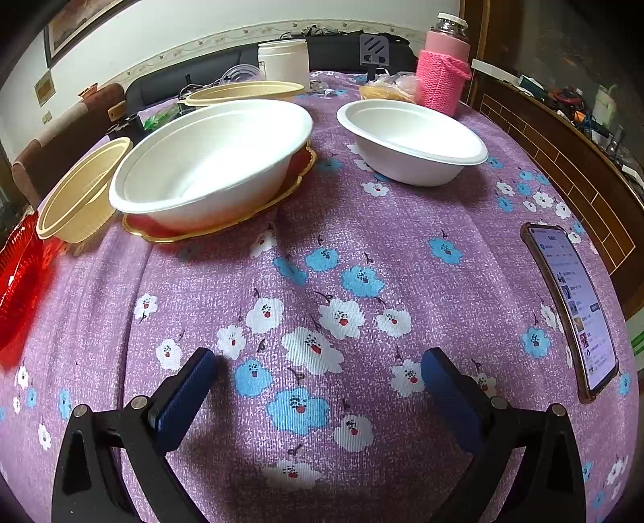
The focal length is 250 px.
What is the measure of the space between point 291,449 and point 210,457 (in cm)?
4.0

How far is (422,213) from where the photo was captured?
170 millimetres

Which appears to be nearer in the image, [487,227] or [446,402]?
[446,402]

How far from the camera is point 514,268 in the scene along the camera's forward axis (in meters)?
0.142

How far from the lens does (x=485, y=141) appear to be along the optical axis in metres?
0.248

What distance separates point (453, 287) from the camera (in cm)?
13.5

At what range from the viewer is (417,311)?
12.8 centimetres

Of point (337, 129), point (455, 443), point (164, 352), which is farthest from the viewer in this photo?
point (337, 129)

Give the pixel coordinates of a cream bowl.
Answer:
(80, 193)

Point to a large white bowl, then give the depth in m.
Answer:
(209,161), 0.191 m

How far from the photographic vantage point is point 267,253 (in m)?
0.131

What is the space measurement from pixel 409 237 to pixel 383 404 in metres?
0.106

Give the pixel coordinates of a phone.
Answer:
(571, 297)

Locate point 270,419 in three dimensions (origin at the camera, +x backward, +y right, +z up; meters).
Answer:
(-0.090, -0.020, -0.060)

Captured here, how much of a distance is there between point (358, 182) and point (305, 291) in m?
0.109

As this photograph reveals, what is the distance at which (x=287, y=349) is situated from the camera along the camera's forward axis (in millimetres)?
105

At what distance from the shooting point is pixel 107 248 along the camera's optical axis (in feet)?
0.515

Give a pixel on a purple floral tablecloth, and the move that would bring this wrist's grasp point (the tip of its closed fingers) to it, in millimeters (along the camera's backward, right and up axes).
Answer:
(322, 281), offset (-9, 1, 34)

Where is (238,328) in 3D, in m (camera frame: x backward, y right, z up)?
(-0.120, -0.041, -0.026)

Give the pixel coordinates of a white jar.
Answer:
(283, 60)

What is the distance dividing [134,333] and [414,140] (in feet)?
0.969

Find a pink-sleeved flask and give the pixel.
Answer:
(442, 76)

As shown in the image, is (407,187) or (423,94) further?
(423,94)
